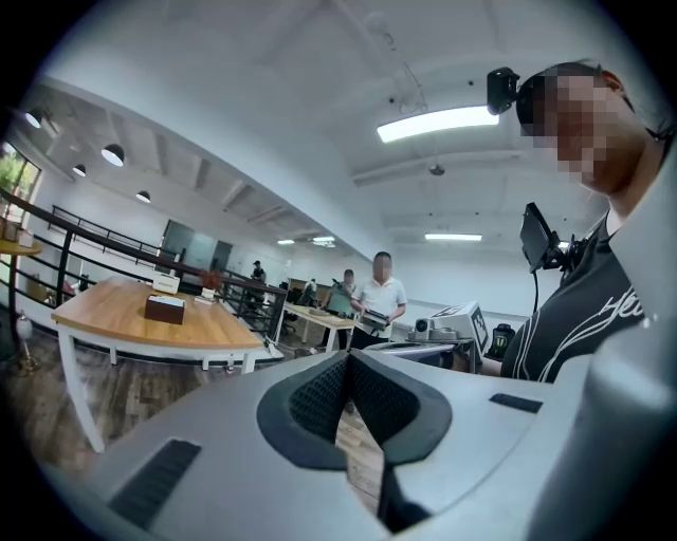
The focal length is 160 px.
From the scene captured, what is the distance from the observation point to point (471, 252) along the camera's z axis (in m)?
3.888

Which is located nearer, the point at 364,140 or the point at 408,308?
the point at 364,140

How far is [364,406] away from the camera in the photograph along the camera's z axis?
0.083 metres

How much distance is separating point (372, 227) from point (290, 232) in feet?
12.317

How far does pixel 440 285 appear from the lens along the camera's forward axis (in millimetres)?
4089

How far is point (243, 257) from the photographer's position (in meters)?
5.749

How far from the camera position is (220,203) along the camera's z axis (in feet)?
15.963

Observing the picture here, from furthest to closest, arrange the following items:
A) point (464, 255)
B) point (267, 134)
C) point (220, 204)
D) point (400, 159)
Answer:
point (220, 204)
point (464, 255)
point (400, 159)
point (267, 134)

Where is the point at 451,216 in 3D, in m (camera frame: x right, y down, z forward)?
(2.503, -1.302, 3.225)

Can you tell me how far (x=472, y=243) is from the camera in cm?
380.4

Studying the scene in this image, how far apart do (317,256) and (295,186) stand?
4.248m

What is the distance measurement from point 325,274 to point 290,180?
4203 millimetres

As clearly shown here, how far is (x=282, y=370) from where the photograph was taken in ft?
0.257

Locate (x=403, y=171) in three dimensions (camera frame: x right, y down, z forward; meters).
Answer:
(1.080, -1.816, 2.528)

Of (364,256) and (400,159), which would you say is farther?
(364,256)

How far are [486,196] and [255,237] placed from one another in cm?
740.7

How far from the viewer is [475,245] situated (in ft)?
12.529
